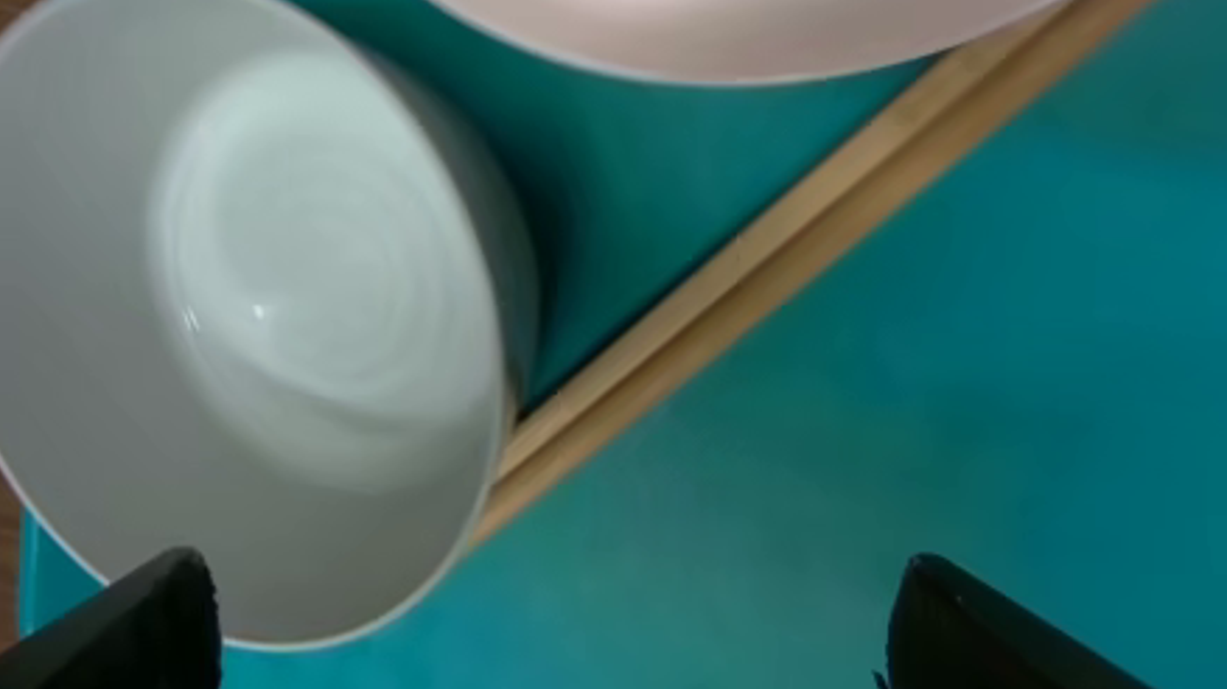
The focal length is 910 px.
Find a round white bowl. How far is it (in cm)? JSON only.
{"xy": [236, 256], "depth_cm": 19.8}
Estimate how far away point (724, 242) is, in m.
0.170
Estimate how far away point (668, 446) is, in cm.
18.3
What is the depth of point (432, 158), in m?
0.135
